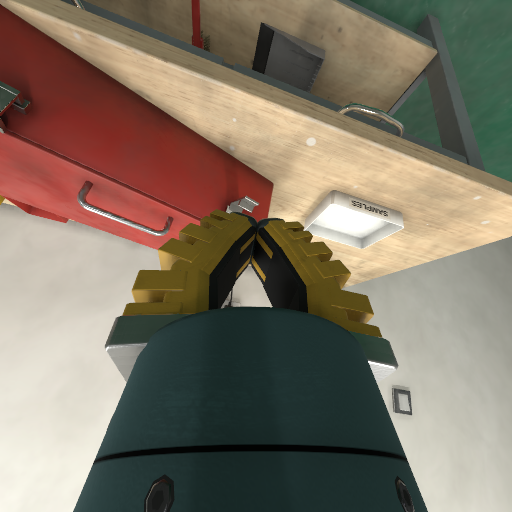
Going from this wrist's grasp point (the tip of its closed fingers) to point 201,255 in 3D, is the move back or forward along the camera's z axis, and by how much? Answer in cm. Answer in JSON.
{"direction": "back", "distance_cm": 3.7}

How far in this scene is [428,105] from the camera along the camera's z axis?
0.956m

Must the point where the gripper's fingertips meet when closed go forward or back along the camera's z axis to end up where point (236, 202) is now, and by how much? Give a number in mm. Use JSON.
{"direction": "forward", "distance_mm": 191}

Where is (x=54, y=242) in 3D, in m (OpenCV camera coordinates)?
(-0.725, -0.049, 0.749)

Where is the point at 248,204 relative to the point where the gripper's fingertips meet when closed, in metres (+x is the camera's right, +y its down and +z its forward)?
(-0.009, -0.068, 0.173)

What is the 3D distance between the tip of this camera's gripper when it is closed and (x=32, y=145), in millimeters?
272

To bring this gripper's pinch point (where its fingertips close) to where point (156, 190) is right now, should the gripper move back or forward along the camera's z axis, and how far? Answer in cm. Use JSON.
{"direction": "forward", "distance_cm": 15.7}

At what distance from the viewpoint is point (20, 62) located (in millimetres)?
226

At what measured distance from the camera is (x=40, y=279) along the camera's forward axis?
703mm

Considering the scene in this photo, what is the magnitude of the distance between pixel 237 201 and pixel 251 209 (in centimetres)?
2.6

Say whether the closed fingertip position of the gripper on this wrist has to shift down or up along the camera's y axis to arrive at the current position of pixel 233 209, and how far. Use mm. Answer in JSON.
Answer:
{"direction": "up", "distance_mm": 68}

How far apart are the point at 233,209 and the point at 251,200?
54mm

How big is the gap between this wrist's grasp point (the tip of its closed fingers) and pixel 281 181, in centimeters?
31.7

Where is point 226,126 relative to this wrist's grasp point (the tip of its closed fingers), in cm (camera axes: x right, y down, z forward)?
(-4.3, -19.1, 19.7)

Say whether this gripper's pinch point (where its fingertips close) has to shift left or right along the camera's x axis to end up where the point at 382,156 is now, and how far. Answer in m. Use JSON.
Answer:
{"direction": "right", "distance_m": 0.192}

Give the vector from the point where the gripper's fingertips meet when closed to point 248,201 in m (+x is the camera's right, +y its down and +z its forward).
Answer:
(-0.009, -0.070, 0.166)

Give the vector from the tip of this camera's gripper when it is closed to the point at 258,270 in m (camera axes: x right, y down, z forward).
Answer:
(0.003, 0.013, 0.000)

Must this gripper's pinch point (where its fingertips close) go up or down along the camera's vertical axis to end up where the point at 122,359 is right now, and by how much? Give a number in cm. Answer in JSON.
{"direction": "down", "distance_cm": 3.1}

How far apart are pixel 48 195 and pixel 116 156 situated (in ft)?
0.482

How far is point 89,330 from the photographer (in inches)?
27.09
